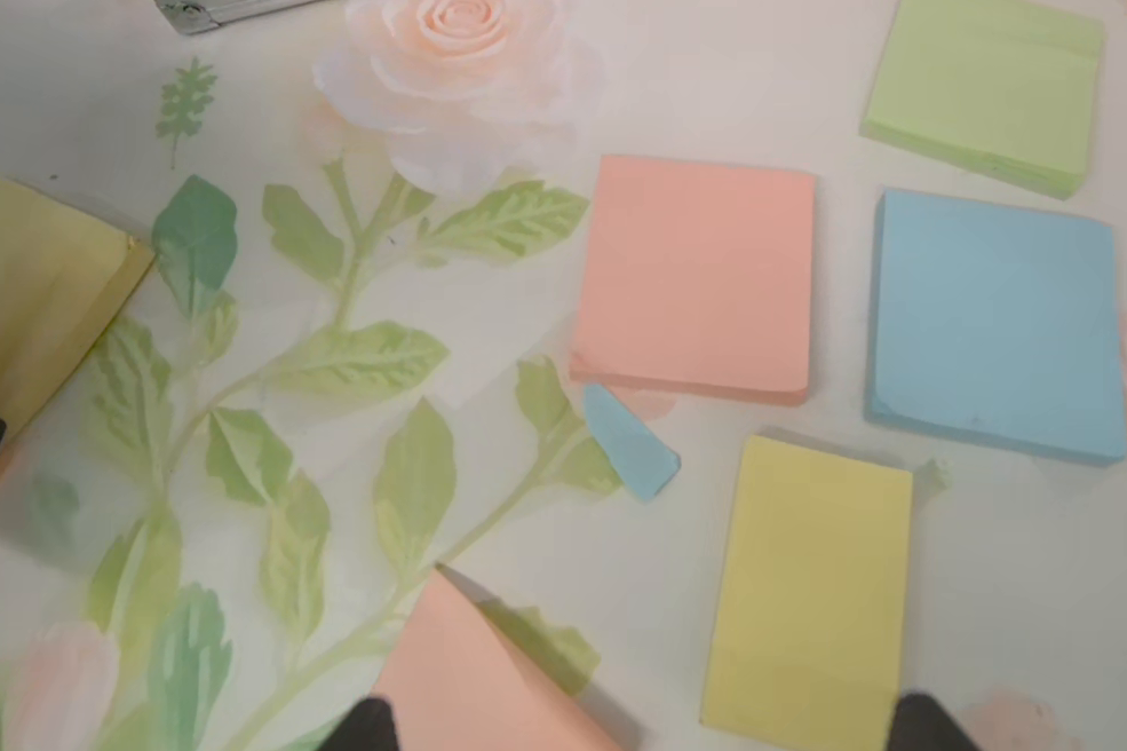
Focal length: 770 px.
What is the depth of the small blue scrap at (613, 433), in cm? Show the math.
Physical size: about 3.6 cm
Endpoints: (583, 403), (665, 485)
Apparent size = sqrt((665 - 583)^2 + (485 - 403)^2) = 116 px
Distance from the camera = focal length * physical size / apparent size = 770 * 3.6 / 116 = 23.9 cm
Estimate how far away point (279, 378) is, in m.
0.258
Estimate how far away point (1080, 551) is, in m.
0.235
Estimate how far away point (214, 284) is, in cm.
27.1
